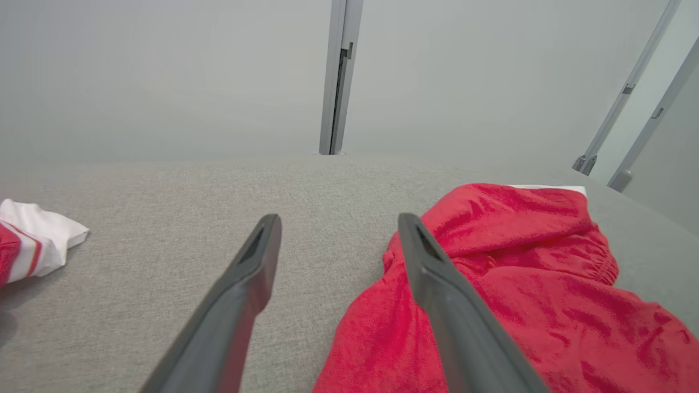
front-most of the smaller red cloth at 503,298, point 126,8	smaller red cloth at 503,298
